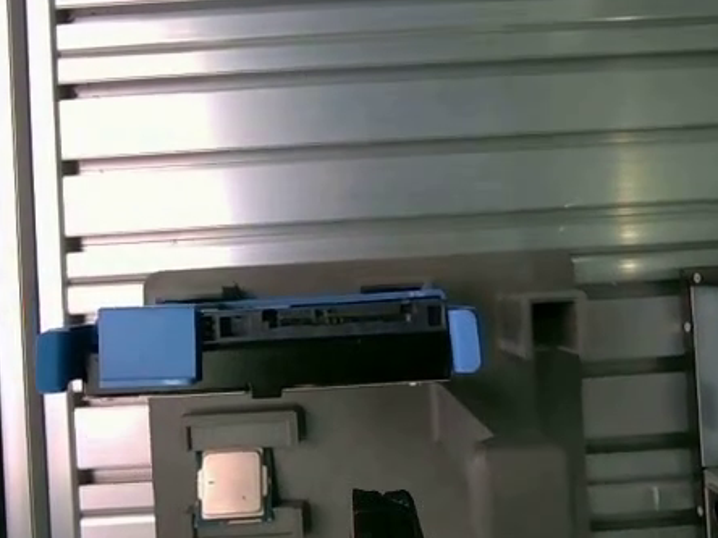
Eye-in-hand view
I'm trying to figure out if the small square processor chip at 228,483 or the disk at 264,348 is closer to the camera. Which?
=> The disk.
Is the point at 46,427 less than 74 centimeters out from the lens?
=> Yes.
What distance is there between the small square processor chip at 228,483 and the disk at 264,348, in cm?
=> Around 16.3 centimeters.
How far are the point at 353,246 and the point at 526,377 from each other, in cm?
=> Around 11.0 centimeters.
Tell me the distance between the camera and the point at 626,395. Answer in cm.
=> Around 33.1 centimeters.
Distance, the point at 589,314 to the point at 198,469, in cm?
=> Around 21.2 centimeters.
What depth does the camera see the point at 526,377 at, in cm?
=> Around 32.5 centimeters.
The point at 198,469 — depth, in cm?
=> Around 31.2 centimeters.
